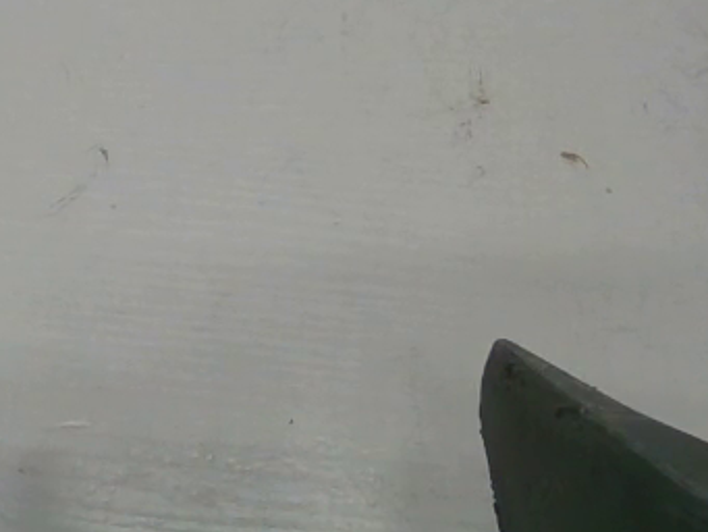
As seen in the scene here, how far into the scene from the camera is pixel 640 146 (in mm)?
233

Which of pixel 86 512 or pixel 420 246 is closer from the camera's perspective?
pixel 86 512

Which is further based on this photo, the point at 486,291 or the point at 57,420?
the point at 486,291

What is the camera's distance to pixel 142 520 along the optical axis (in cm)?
17.9

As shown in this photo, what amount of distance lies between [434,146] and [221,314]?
69 millimetres

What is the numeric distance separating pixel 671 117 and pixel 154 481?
0.156 m

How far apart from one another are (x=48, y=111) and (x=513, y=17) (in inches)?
4.96

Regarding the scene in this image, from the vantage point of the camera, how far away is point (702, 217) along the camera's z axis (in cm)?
22.5

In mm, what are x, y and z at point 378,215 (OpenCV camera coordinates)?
(5, -12, 217)

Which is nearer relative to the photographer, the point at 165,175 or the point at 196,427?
the point at 196,427

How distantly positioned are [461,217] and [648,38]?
7.8cm

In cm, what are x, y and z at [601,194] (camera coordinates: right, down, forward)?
(5.8, -1.7, 22.5)

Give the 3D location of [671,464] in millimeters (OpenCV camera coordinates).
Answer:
(32, 21, 98)

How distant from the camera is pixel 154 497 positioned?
18.2 cm

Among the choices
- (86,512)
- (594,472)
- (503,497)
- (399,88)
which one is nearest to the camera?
(594,472)

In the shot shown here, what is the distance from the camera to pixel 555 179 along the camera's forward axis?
0.742 ft

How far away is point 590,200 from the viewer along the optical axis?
0.225m

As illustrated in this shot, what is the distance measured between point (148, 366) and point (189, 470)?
2.5 centimetres

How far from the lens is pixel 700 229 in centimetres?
22.4

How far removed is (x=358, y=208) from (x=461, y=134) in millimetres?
35

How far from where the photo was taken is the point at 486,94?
9.28 inches

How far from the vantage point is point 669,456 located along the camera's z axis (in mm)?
100

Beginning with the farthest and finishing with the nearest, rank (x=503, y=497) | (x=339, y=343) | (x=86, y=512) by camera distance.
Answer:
(x=339, y=343) → (x=86, y=512) → (x=503, y=497)
